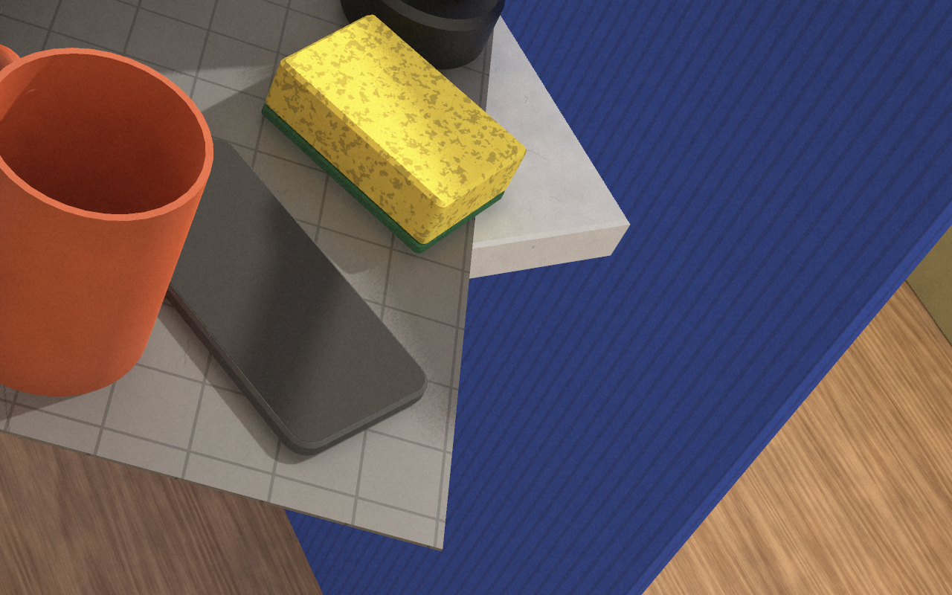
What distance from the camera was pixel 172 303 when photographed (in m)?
0.74

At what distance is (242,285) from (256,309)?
0.01 m

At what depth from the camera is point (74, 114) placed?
690 mm

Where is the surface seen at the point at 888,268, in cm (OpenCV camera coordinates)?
(24.6, -1.7, 106.0)

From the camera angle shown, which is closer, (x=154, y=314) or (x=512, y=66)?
(x=154, y=314)

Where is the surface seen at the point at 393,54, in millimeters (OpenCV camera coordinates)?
(-39, -115, 840)

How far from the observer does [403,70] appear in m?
0.84

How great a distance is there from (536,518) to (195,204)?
808 millimetres

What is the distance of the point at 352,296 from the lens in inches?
30.40

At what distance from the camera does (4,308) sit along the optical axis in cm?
65.9

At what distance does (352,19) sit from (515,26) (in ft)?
1.54

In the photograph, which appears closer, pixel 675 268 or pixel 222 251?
pixel 222 251

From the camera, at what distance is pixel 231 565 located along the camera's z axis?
5.716 ft

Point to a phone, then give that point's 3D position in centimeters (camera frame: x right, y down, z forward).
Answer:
(285, 316), at (-8.0, 0.8, 75.2)

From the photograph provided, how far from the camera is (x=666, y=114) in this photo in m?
1.21

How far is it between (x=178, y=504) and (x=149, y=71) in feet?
3.75

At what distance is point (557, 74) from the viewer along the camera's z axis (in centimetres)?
130.9

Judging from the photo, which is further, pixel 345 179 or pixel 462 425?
pixel 462 425
